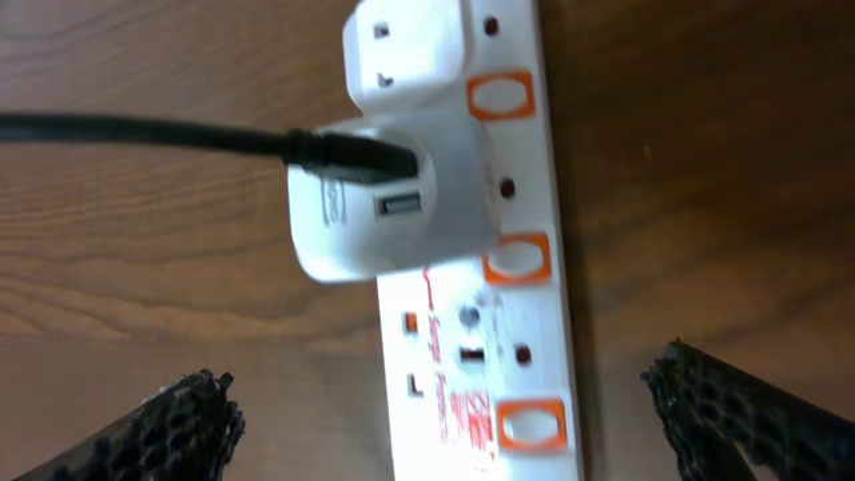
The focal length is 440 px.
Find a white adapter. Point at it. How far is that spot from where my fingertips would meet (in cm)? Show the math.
Where the fingertips would meet: pixel (422, 397), depth ≈ 9.5 cm
White adapter: pixel (372, 231), depth ≈ 12.5 cm
Ahead = object depth - fingertip depth = 12.5 - 9.5 = 3.0 cm
Right of the fingertips ≈ -1.5 cm
Down from the fingertips ≈ -3.7 cm
Straight-line distance = sqrt(ahead^2 + right^2 + down^2) = sqrt(3.0^2 + (-1.5)^2 + (-3.7)^2) = 5.0 cm
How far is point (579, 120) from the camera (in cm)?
15.7
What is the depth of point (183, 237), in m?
0.244
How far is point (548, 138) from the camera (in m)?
0.146
